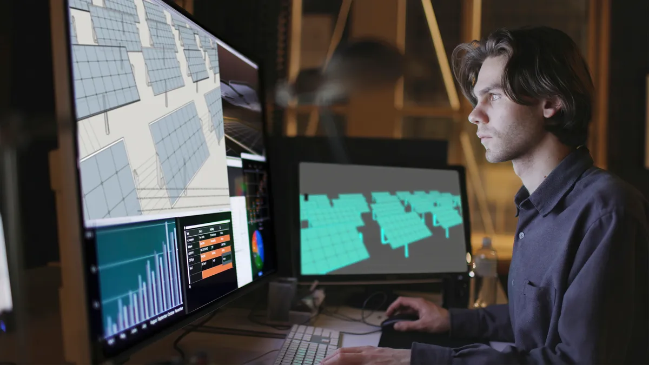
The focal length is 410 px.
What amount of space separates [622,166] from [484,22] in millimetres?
1284

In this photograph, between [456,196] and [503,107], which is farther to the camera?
[456,196]

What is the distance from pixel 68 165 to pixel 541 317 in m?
0.84

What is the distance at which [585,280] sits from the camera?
0.68 meters

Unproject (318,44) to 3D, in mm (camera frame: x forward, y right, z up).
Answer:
(3078, -42, 1029)

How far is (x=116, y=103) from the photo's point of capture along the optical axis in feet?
2.01

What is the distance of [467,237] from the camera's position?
4.25 feet

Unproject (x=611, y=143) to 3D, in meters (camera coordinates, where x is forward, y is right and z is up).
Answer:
(2.61, 1.81, 0.25)

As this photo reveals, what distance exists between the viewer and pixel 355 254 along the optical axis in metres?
1.23

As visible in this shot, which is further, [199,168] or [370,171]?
[370,171]

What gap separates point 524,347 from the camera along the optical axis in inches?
32.8

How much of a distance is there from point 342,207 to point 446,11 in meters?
2.42

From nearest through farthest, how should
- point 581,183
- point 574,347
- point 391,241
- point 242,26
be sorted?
point 574,347, point 581,183, point 391,241, point 242,26

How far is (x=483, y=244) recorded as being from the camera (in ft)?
4.62

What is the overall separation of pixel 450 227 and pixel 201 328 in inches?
30.9

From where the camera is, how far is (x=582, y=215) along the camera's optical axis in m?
0.75

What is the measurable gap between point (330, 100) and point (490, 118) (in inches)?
46.8

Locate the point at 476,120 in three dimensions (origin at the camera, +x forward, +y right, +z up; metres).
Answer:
(0.98, 0.36, 0.15)

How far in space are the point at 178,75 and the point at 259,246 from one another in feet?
1.54

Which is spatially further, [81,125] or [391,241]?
[391,241]

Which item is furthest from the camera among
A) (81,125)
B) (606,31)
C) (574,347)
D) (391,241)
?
(606,31)

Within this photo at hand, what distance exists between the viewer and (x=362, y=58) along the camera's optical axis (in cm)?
133

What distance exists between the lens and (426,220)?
1.29m
